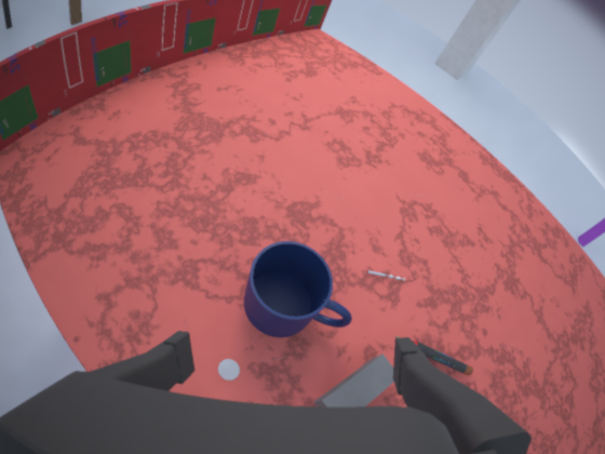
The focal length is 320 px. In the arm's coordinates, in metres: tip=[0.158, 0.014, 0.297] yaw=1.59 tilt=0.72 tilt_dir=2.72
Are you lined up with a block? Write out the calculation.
Block: pixel (360, 385)
Where the gripper would land if it went straight down: (247, 390)
Offset right in the image ≈ 0.117 m
Offset up in the image ≈ 0.013 m
Image right, in the arm's axes = (cos(yaw), sin(yaw)) = (cos(1.59), sin(1.59)) = (-0.019, 1.000)
Image up, in the arm's axes = (-sin(yaw), cos(yaw)) = (-1.000, -0.019)
Move = offset right × image right + offset up × image up = 0.117 × (-0.019, 1.000) + 0.013 × (-1.000, -0.019) = (-0.015, 0.117) m
New position = tip + move = (0.158, 0.014) + (-0.015, 0.117) = (0.143, 0.131) m
Length of the move = √((-0.015)² + 0.117²) = 0.118 m
Lined up (within 0.02 m)? 0.118 ≥ 0.02, so no
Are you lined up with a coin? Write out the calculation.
Coin: pixel (228, 369)
Where the gripper would land if it went straight down: (247, 390)
Offset right in the image ≈ -0.023 m
Offset up in the image ≈ 0.021 m
Image right, in the arm's axes = (cos(yaw), sin(yaw)) = (cos(1.59), sin(1.59)) = (-0.019, 1.000)
Image up, in the arm's axes = (-sin(yaw), cos(yaw)) = (-1.000, -0.019)
Move = offset right × image right + offset up × image up = -0.023 × (-0.019, 1.000) + 0.021 × (-1.000, -0.019) = (-0.021, -0.023) m
New position = tip + move = (0.158, 0.014) + (-0.021, -0.023) = (0.137, -0.009) m
Length of the move = √((-0.021)² + (-0.023)²) = 0.031 m
Lined up (within 0.02 m)? 0.031 ≥ 0.02, so no
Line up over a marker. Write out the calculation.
Marker: pixel (444, 359)
Where the gripper would land if it went straight down: (247, 390)
Offset right in the image ≈ 0.250 m
Offset up in the image ≈ 0.048 m
Image right, in the arm's axes = (cos(yaw), sin(yaw)) = (cos(1.59), sin(1.59)) = (-0.019, 1.000)
Image up, in the arm's axes = (-sin(yaw), cos(yaw)) = (-1.000, -0.019)
Move = offset right × image right + offset up × image up = 0.250 × (-0.019, 1.000) + 0.048 × (-1.000, -0.019) = (-0.053, 0.249) m
New position = tip + move = (0.158, 0.014) + (-0.053, 0.249) = (0.105, 0.263) m
Length of the move = √((-0.053)² + 0.249²) = 0.255 m
Lined up before the move (within 0.02 m)? 0.255 ≥ 0.02, so no
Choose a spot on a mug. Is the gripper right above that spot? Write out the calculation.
Mug: pixel (291, 291)
Where the gripper would land if it went straight down: (247, 390)
Offset right in the image ≈ 0.040 m
Offset up in the image ≈ 0.124 m
Image right, in the arm's axes = (cos(yaw), sin(yaw)) = (cos(1.59), sin(1.59)) = (-0.019, 1.000)
Image up, in the arm's axes = (-sin(yaw), cos(yaw)) = (-1.000, -0.019)
Move = offset right × image right + offset up × image up = 0.040 × (-0.019, 1.000) + 0.124 × (-1.000, -0.019) = (-0.125, 0.038) m
New position = tip + move = (0.158, 0.014) + (-0.125, 0.038) = (0.033, 0.052) m
Length of the move = √((-0.125)² + 0.038²) = 0.131 m
Lined up (within 0.02 m)? 0.131 ≥ 0.02, so no
